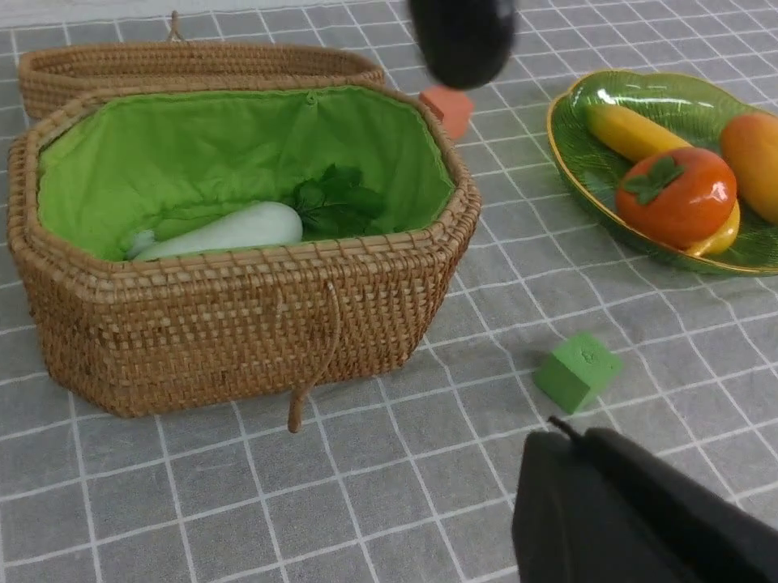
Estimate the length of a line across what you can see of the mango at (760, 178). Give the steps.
Actual size ≈ 9.1 cm
Edges: (760, 112), (760, 216)
Size in pixels = 216 - 112 = 104 px
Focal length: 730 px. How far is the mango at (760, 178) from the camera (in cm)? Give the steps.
Distance = focal length × actual size / size in pixels = 730 × 9.1 / 104 = 63.9 cm
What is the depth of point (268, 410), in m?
0.480
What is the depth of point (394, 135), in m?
0.484
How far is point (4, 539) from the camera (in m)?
0.407
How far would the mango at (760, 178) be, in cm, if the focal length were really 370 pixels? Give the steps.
Distance = focal length × actual size / size in pixels = 370 × 9.1 / 104 = 32.4 cm
